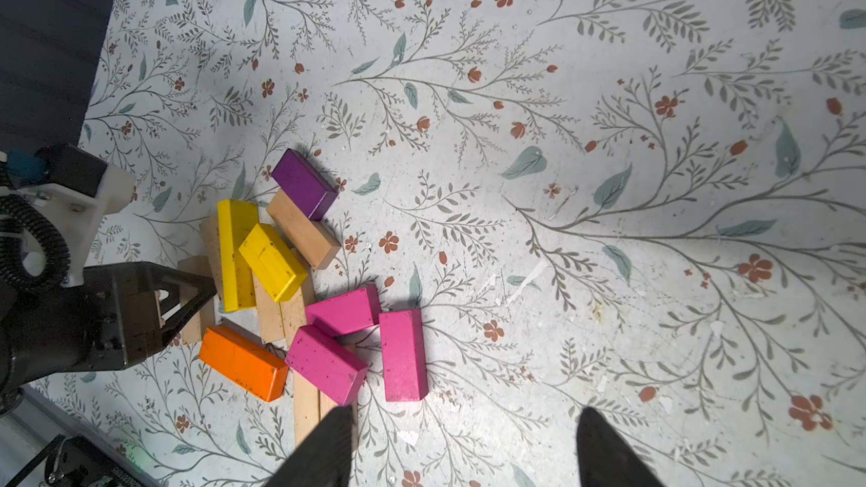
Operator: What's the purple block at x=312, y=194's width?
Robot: Somewhere near 3.3 cm.
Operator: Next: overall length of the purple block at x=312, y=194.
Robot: It's about 6.2 cm long.
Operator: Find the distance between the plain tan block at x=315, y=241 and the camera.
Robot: 28.7 cm from the camera.
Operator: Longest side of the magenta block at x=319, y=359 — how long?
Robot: 6.2 cm, roughly.
